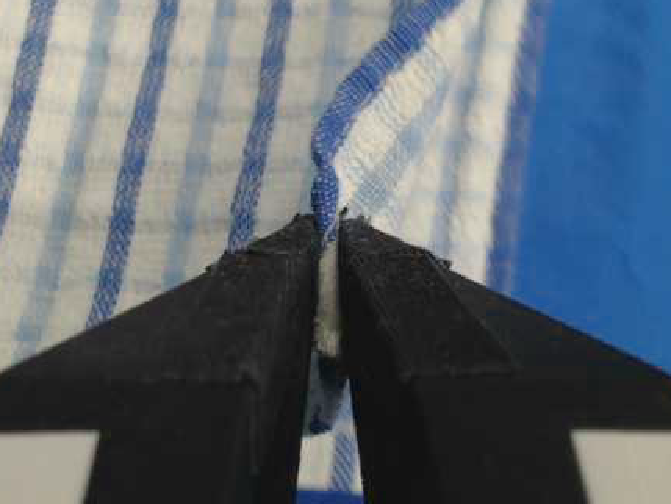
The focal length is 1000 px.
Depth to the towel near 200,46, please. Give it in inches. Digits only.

8.8

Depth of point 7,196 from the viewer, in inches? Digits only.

8.1

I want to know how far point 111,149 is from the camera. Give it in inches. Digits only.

8.4

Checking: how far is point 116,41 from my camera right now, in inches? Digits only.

8.7

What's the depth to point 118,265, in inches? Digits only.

8.2

